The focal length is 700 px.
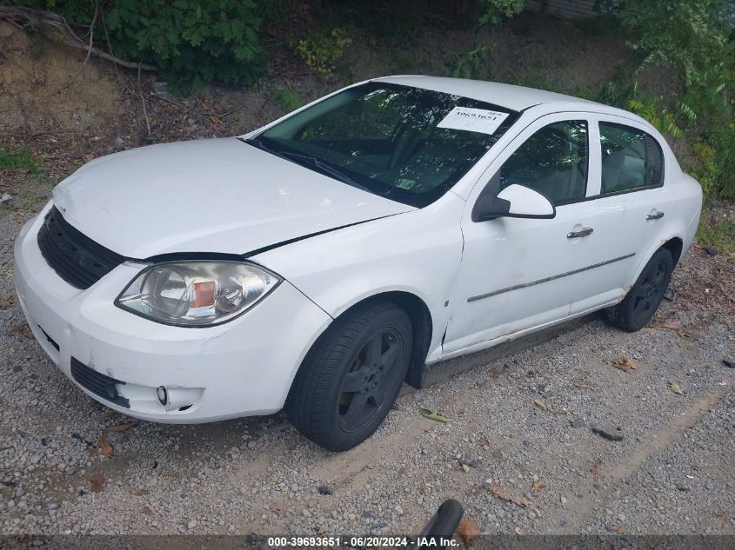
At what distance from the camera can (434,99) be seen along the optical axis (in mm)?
4078

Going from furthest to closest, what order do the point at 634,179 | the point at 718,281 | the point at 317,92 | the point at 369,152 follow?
the point at 317,92
the point at 718,281
the point at 634,179
the point at 369,152

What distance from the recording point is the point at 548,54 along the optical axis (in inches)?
381

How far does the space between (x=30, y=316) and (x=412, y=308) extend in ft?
5.79

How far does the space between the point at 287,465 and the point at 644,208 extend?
287 cm

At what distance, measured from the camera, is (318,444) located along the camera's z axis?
323 centimetres

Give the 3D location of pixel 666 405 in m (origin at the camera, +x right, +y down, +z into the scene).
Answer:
(1.88, 0.82, 4.39)

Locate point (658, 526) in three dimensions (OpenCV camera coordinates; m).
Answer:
(1.36, 1.18, 3.28)

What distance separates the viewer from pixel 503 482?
3.38m

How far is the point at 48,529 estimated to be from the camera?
269cm

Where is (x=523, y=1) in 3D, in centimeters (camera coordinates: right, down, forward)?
(156, -274, 697)

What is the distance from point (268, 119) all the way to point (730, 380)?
542cm

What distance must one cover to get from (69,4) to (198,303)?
5.74 meters

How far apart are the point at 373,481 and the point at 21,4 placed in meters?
6.26

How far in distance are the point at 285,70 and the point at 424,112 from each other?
4.78 metres

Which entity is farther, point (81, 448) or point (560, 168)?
point (560, 168)

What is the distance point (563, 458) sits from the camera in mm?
3654

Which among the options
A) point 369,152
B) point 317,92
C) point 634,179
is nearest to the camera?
point 369,152

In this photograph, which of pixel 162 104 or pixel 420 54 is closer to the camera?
pixel 162 104

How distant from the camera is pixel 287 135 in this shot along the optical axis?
421 cm

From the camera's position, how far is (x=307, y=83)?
8398mm

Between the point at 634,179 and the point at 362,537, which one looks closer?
the point at 362,537

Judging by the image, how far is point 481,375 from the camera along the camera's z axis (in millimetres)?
4332
